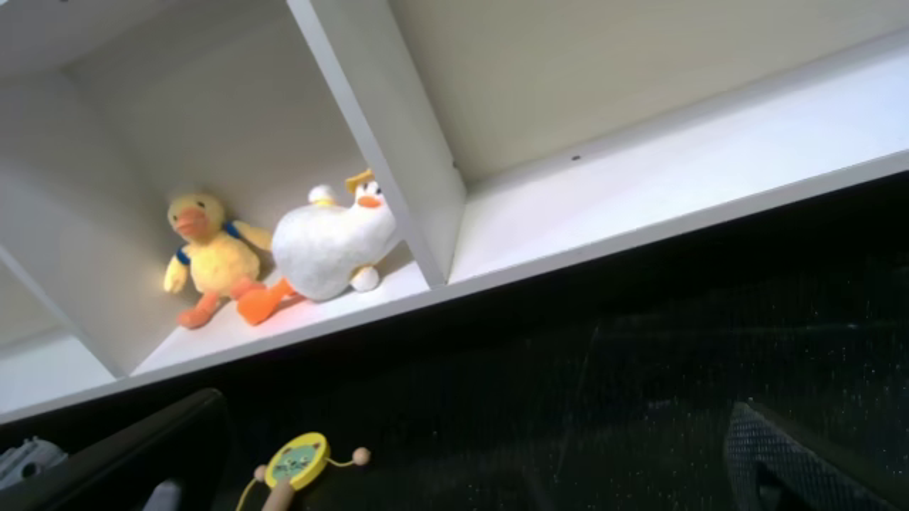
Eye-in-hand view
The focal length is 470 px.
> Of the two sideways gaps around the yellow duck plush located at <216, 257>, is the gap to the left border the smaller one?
Yes
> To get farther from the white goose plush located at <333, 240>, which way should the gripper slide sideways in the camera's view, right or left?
Right
